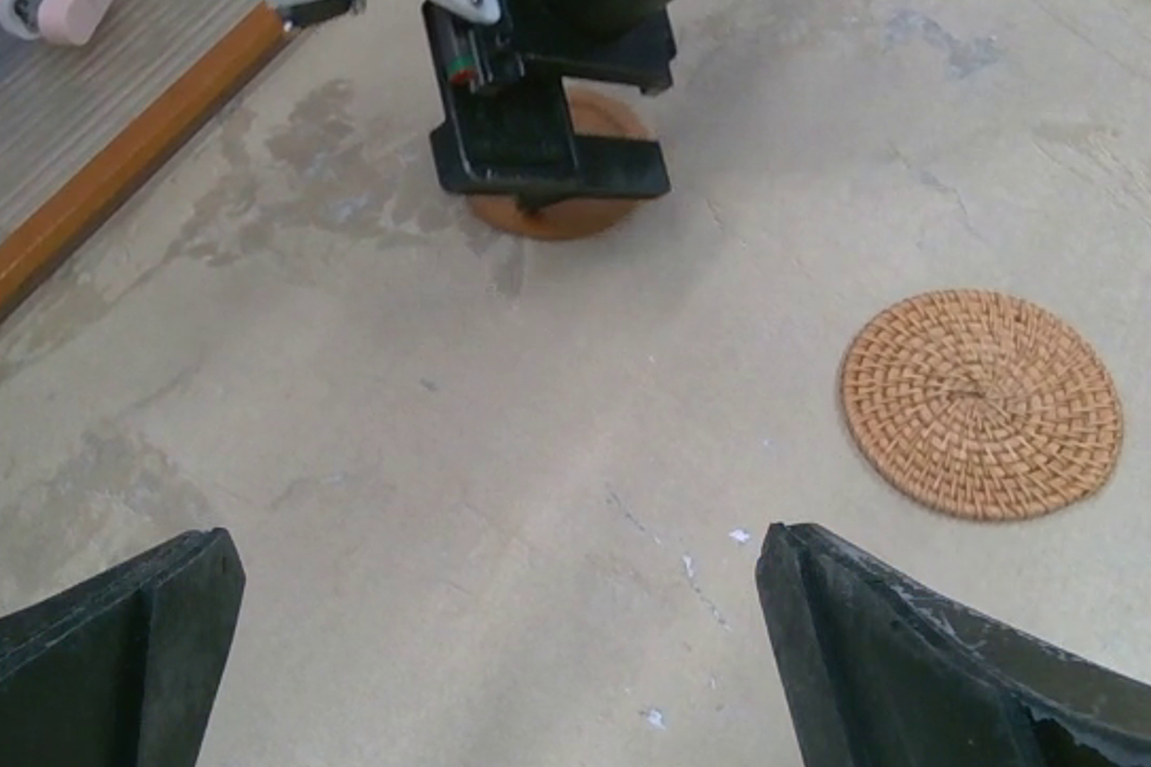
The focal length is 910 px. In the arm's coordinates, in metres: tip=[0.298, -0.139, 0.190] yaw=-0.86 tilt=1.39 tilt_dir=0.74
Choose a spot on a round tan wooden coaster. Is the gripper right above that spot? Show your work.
Round tan wooden coaster: at (982, 409)
Spot straight below the gripper: (597, 755)
Offset right in the picture ~ 0.147 m
Offset up in the picture ~ 0.117 m
Picture right, in the arm's axes = (cos(yaw), sin(yaw)) = (cos(-0.86), sin(-0.86)) = (0.652, -0.758)
Picture up, in the arm's axes = (-sin(yaw), cos(yaw)) = (0.758, 0.652)
Move = offset right * picture right + offset up * picture up = 0.147 * (0.652, -0.758) + 0.117 * (0.758, 0.652) = (0.185, -0.035) m
Goal = tip + move = (0.298, -0.139) + (0.185, -0.035) = (0.483, -0.174) m
Distance to move = sqrt(0.185**2 + (-0.035)**2) = 0.188 m
Lined up (within 0.02 m)? 0.188 >= 0.02, so no
